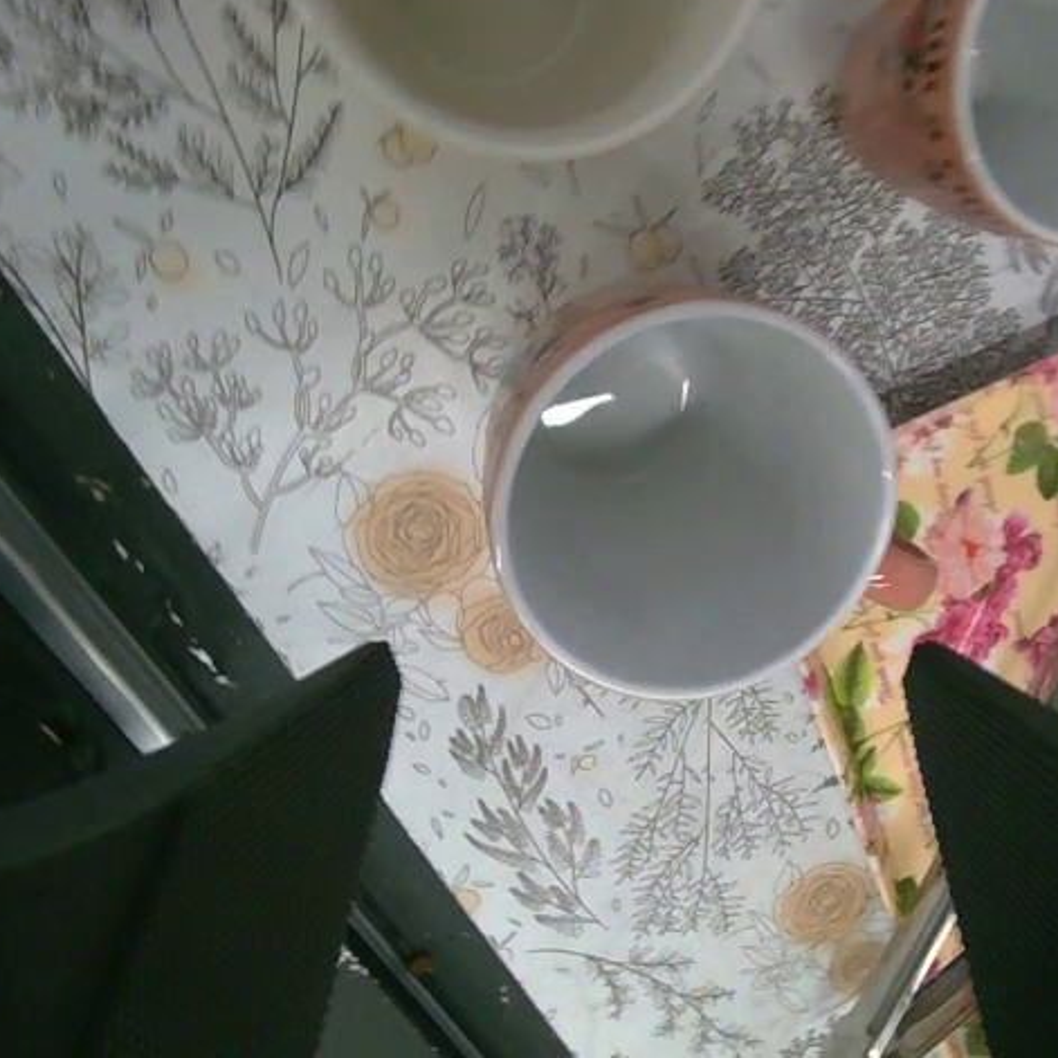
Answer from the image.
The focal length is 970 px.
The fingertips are 14.3 cm off the table.
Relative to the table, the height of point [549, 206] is 0.0 cm.
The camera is 27.2 cm above the table.
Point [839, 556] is 9.8 cm above the table.
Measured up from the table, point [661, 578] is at 7.1 cm.
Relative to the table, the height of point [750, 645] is 9.9 cm.
